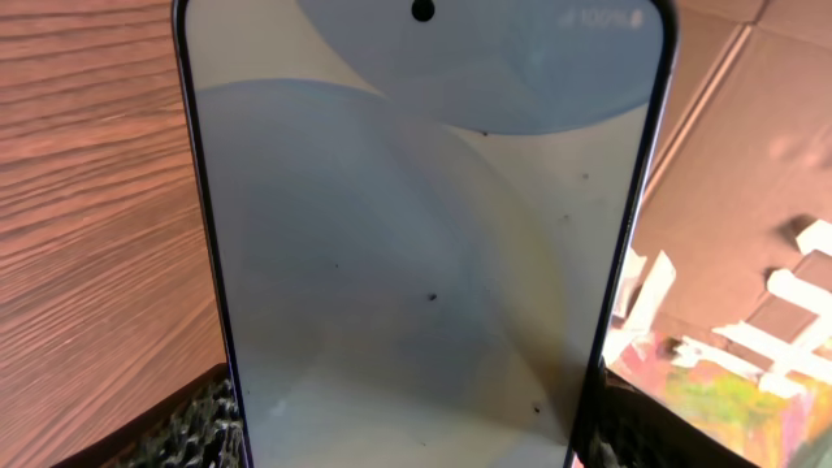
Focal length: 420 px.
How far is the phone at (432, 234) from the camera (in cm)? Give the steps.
Physical size ≈ 7.8 cm
Endpoints: (207, 234), (629, 234)
Size in the image = 629 − 207 = 422 px
Depth = focal length × physical size / size in the image = 420 × 7.8 / 422 = 7.8 cm
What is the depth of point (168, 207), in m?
0.26
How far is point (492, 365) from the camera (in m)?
0.09
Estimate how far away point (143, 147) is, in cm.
22.3
